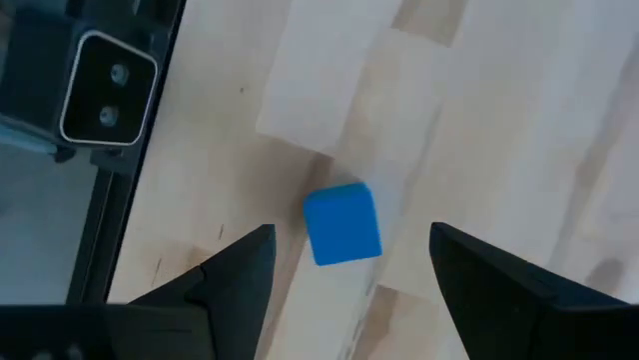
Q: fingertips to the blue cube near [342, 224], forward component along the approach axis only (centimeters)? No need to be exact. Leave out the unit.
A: 3
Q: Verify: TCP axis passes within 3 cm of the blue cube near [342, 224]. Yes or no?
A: yes
